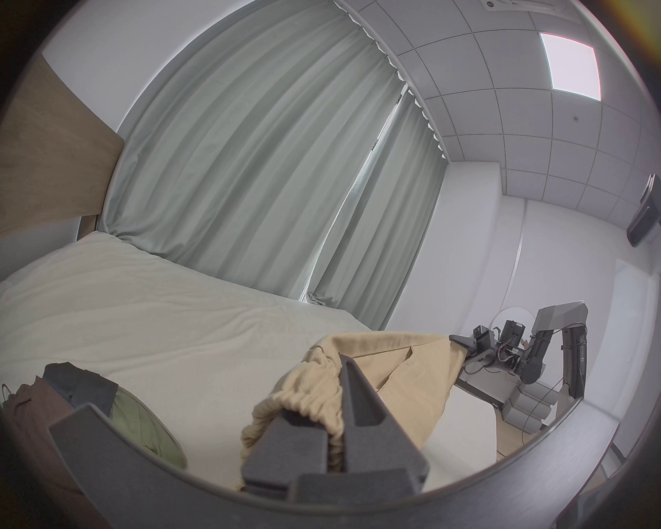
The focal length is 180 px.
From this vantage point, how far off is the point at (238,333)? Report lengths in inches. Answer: 22.3 in
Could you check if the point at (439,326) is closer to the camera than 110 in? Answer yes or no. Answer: Yes
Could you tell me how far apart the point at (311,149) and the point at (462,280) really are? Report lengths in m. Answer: 2.035 m
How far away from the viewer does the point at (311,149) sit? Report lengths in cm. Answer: 106.8 cm
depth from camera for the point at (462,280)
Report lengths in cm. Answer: 176.7 cm
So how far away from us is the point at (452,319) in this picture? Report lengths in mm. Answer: 1731 mm
